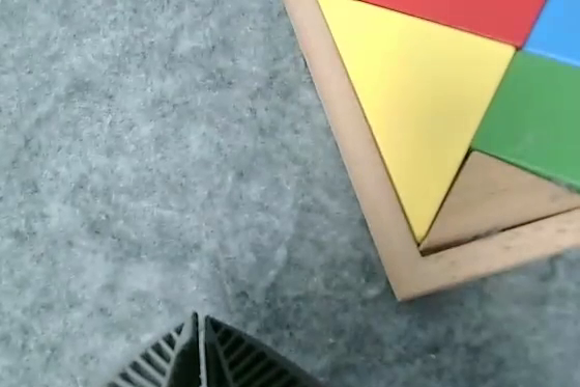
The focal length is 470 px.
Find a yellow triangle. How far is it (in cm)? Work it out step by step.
Location: (425, 78)
Opposite edges: (368, 121), (508, 64)
Size in the image = √((508 − 368)² + (121 − 64)²) = 151 px
True size ≈ 4.5 cm
Distance = focal length × true size / size in the image = 470 × 4.5 / 151 = 14.0 cm
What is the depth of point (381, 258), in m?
0.14
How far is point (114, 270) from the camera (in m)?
0.17
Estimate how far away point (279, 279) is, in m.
0.15
